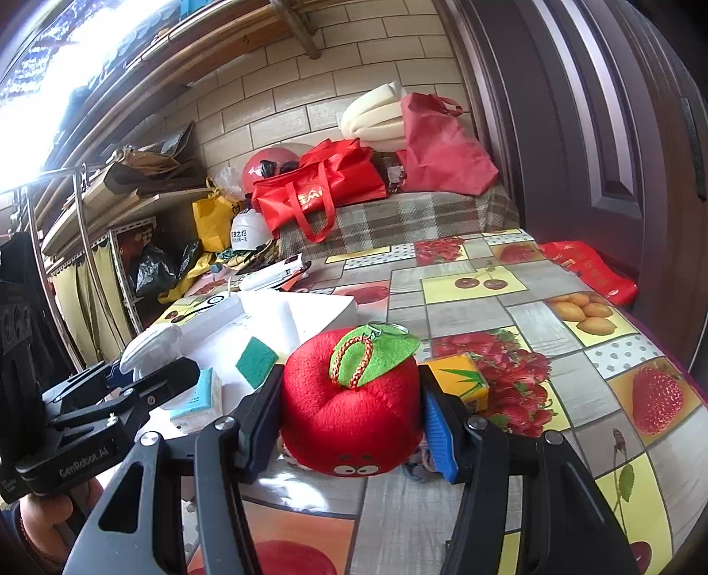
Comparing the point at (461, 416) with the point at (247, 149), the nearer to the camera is the point at (461, 416).
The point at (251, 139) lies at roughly 1.01 m from the camera.
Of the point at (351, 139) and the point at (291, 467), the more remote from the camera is the point at (351, 139).
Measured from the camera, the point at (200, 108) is 0.94 m away.
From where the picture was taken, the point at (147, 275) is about 0.90 m away.
